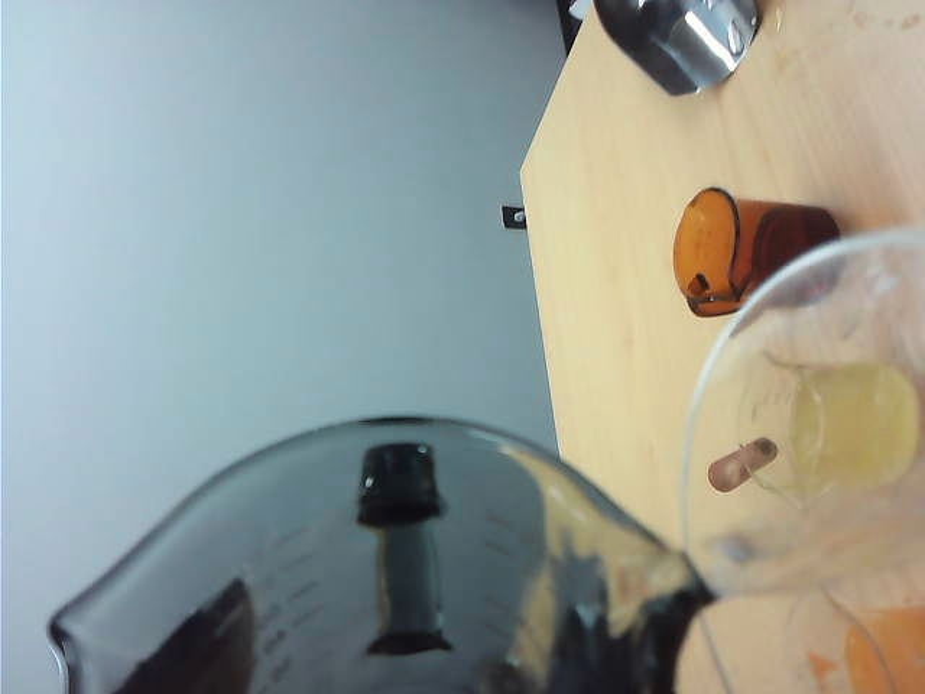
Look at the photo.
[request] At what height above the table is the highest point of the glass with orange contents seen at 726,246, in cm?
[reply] 6.1
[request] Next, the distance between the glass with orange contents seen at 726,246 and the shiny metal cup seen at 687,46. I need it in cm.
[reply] 18.7
